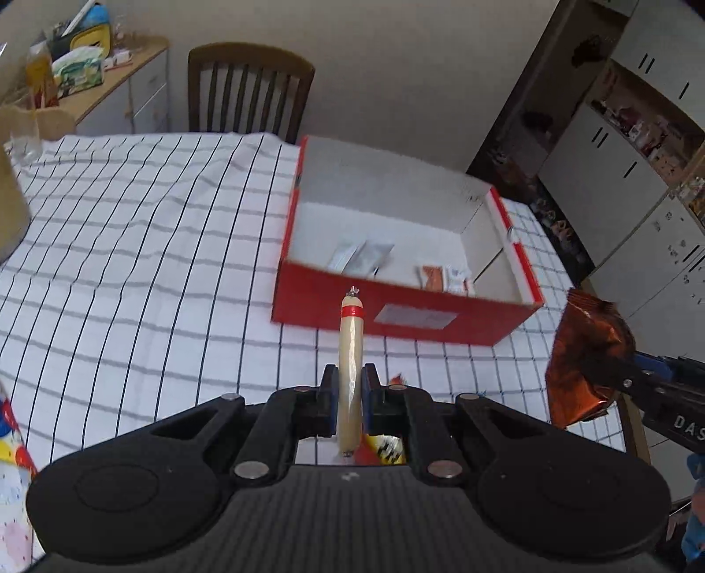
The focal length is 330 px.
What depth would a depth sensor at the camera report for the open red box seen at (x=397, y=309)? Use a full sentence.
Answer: Relative to the camera, the open red box seen at (x=397, y=309) sits at a depth of 0.317 meters.
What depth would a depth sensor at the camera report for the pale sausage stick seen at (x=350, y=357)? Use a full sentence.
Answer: Relative to the camera, the pale sausage stick seen at (x=350, y=357) sits at a depth of 0.147 meters.
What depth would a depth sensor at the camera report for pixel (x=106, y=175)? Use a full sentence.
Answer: Relative to the camera, pixel (x=106, y=175) sits at a depth of 0.398 meters.
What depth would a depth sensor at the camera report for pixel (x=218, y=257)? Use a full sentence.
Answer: Relative to the camera, pixel (x=218, y=257) sits at a depth of 0.376 meters.
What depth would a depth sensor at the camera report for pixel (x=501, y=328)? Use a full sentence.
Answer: Relative to the camera, pixel (x=501, y=328) sits at a depth of 0.359 meters.
